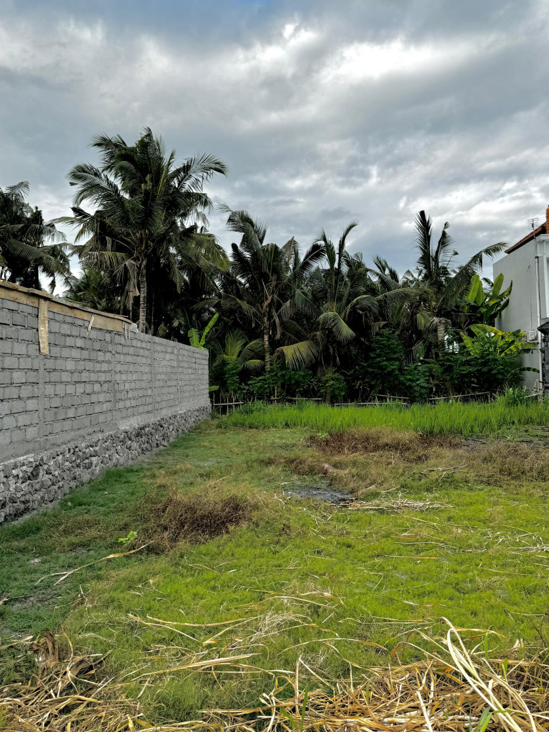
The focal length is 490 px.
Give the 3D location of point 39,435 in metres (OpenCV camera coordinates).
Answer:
(-2.54, 0.74, 5.40)

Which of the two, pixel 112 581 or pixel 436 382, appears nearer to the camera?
pixel 112 581

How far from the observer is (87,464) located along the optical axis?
6.55 meters

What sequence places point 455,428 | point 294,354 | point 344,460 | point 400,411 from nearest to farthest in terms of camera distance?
point 344,460, point 455,428, point 400,411, point 294,354

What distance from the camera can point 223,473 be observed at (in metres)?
7.11

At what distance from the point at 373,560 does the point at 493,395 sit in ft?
47.4

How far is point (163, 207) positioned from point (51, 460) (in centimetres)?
1070

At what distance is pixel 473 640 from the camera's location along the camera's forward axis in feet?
8.17

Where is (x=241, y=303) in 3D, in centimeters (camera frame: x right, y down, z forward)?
(-110, -209, 1643)

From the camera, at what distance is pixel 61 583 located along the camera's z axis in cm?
344

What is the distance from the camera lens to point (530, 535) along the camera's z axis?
419 cm

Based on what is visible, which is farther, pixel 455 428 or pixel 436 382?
pixel 436 382

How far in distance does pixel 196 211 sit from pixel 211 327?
13.3ft

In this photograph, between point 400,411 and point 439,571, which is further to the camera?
point 400,411

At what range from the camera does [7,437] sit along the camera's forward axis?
4802 millimetres

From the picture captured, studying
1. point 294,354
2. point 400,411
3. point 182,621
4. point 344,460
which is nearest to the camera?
point 182,621

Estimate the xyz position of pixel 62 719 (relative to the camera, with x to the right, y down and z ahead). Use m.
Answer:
(-0.82, 1.36, 1.98)

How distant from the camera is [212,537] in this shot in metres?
4.35

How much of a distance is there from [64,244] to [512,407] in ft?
63.5

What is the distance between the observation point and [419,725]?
1736 mm

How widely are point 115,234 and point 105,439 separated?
1008 cm

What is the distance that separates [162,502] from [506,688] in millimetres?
3947

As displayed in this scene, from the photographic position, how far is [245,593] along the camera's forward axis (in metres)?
3.17
